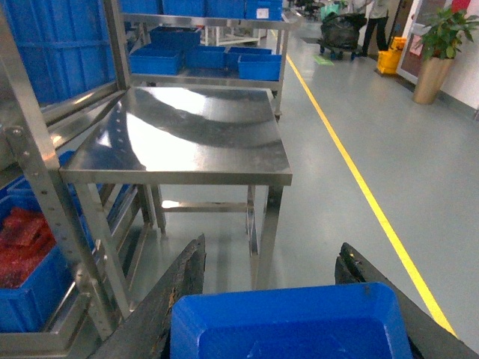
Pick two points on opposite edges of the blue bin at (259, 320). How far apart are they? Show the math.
Physical size ≈ 4.6 cm
Opposite edges: (171, 320), (403, 320)
Size in pixels = 403 - 171 = 232 px
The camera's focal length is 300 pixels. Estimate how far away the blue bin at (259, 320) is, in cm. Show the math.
Depth = focal length · physical size / size in pixels = 300 · 4.6 / 232 = 5.9 cm
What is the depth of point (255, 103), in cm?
111.4
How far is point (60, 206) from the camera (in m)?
0.70
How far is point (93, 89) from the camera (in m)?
1.02
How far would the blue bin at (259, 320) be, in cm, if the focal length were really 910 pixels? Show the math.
Depth = focal length · physical size / size in pixels = 910 · 4.6 / 232 = 18.0 cm
